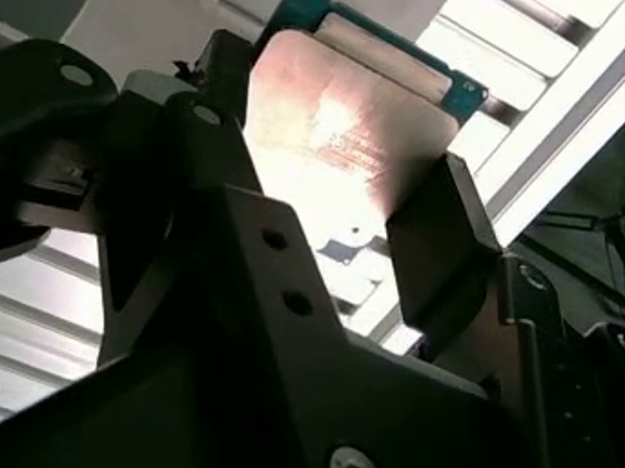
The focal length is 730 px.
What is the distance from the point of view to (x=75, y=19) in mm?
235

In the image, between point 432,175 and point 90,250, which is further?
point 90,250

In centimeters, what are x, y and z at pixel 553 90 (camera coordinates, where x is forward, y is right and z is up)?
(27.7, 9.2, 5.5)

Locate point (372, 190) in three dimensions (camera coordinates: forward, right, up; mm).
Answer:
(150, 12, 9)

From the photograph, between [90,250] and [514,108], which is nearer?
[514,108]

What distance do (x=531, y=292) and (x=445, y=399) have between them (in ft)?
0.120

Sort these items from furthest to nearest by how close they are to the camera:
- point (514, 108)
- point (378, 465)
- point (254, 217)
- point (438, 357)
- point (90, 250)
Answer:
point (90, 250)
point (514, 108)
point (438, 357)
point (254, 217)
point (378, 465)

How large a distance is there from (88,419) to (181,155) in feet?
0.138

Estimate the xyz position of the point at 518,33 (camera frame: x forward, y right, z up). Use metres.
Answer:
(0.262, 0.075, 0.073)

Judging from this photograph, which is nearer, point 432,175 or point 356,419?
point 356,419

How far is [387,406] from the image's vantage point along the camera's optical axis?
0.254ft

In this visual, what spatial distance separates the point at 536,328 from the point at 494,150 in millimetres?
202

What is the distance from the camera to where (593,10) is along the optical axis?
25.6 centimetres

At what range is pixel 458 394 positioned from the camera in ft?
0.291

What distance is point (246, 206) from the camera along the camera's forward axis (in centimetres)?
8.9

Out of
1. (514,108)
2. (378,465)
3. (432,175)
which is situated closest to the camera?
(378,465)

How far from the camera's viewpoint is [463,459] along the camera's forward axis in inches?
3.12

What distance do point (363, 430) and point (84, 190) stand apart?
56 mm

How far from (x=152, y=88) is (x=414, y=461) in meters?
0.073

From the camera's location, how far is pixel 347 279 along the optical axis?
33.6cm

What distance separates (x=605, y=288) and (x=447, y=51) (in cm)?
91.7

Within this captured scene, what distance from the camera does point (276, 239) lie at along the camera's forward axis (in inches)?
3.50

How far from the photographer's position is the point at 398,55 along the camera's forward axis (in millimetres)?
133
